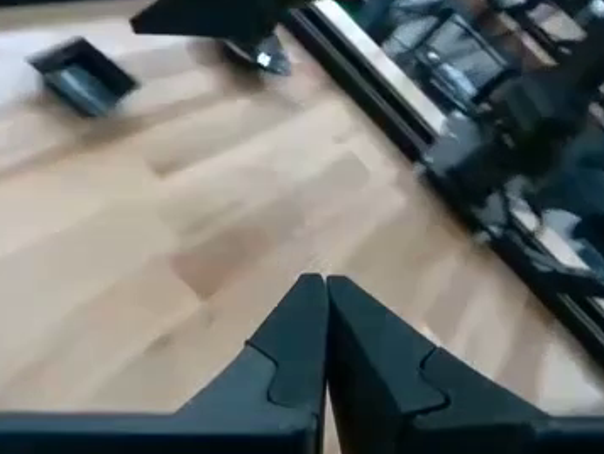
Operator: I'm checking: pixel x=73, y=273 further than 20 cm from the camera?
Robot: Yes
Operator: Estimate the camera's range to pixel x=2, y=224.
Robot: 31.3 cm
Operator: Need depth of pixel x=85, y=117 from the camera.
Robot: 39.7 cm
Operator: i need the depth for pixel x=180, y=307
Robot: 35.3 cm
